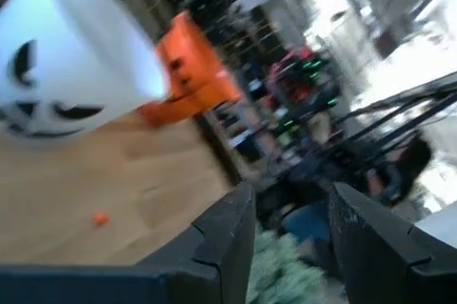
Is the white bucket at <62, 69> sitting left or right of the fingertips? left
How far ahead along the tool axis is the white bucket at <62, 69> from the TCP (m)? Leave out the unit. 0.160
